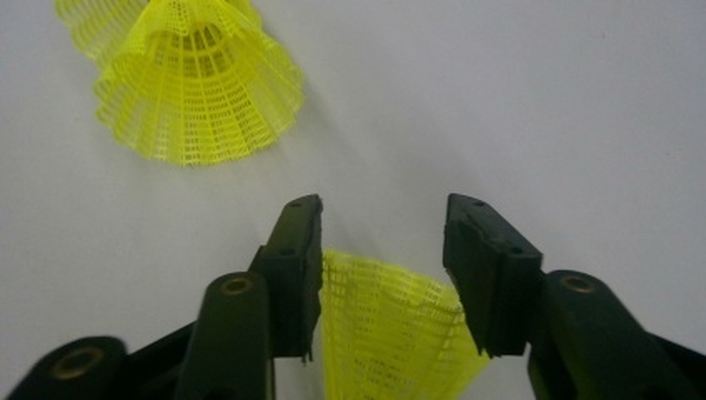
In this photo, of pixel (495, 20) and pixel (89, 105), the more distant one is pixel (495, 20).
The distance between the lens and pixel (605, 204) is 7 in.
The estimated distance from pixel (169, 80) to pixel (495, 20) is 6 in.
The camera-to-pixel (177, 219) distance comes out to 6 in.
